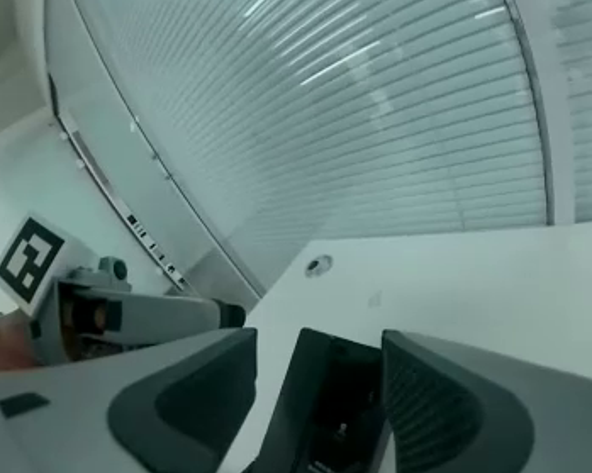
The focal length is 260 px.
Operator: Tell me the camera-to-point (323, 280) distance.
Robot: 51.7 centimetres
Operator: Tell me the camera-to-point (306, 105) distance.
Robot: 46.7 centimetres
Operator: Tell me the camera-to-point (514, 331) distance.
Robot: 23.6 centimetres
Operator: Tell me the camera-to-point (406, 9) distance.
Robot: 26.2 centimetres
